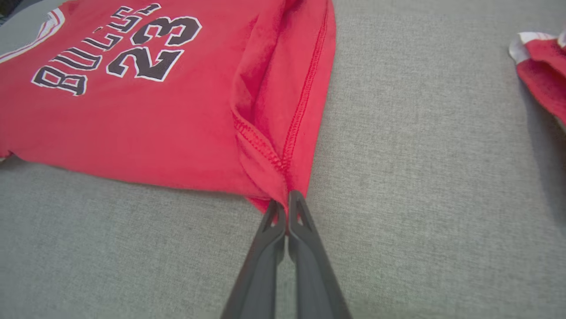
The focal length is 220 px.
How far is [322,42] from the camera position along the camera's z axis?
0.564 feet

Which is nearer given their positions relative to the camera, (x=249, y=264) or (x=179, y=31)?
(x=249, y=264)

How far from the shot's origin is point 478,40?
0.169 m

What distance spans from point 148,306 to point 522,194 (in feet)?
0.784

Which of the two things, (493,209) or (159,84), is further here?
(159,84)

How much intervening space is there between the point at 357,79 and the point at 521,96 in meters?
0.115

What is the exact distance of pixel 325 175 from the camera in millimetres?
143

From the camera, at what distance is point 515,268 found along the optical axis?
11.0 centimetres

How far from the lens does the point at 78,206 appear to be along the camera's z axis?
6.54 inches

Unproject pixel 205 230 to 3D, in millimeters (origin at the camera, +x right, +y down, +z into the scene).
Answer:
(-50, 36, 143)

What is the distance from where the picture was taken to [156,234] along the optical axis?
148 mm

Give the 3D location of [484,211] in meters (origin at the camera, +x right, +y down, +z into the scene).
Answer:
(0.118, 0.020, 0.122)

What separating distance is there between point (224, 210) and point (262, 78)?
0.344 feet

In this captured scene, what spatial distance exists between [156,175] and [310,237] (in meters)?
0.130

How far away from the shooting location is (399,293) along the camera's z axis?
0.376 feet

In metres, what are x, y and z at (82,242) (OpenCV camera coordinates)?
(-0.148, 0.049, 0.157)

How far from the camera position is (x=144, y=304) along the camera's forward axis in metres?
0.136

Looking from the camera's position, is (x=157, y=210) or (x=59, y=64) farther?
(x=59, y=64)

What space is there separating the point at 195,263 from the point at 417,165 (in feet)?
0.506

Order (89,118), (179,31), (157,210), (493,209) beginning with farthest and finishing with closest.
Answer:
(179,31) → (89,118) → (157,210) → (493,209)

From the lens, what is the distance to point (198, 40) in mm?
198

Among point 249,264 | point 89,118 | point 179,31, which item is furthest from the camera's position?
point 179,31

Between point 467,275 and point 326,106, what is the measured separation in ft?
0.439
